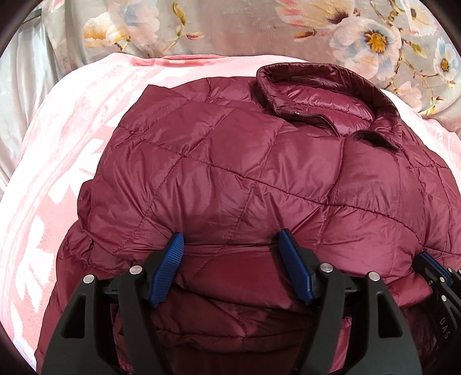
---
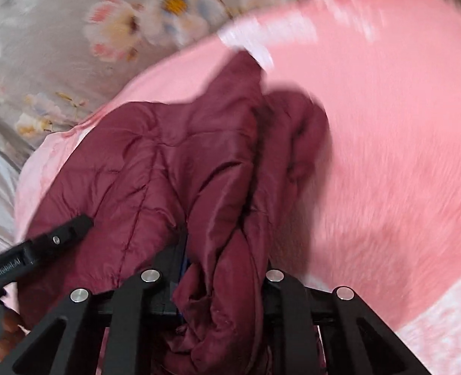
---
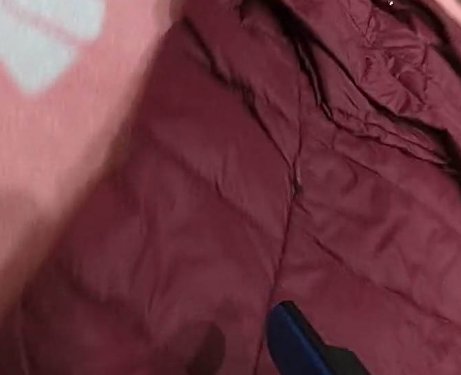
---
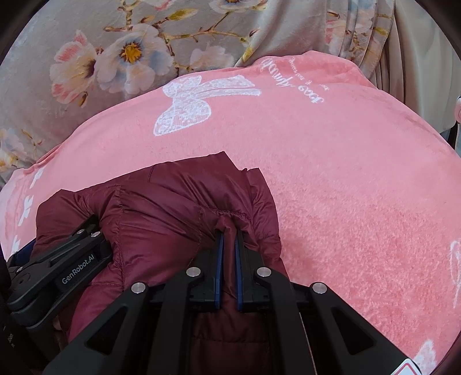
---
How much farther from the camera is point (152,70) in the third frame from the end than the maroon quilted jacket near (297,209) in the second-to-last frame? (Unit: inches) 16.1
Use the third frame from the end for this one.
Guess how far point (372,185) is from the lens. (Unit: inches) 6.7
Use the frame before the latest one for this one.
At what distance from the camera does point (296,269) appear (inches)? 6.5
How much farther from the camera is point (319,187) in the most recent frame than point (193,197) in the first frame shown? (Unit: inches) 1.2
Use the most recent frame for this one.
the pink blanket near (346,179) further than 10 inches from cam no
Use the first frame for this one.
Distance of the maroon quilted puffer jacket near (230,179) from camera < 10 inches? yes
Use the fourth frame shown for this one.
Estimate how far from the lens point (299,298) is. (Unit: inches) 2.6
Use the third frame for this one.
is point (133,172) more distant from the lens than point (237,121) no
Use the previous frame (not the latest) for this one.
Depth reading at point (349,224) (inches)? 7.6
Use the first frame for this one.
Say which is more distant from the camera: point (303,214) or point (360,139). point (360,139)
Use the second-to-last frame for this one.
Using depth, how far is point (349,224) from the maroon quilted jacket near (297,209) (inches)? 1.2
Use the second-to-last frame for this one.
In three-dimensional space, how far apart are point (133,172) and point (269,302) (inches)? 2.6
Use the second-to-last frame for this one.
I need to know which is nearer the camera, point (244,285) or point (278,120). point (244,285)
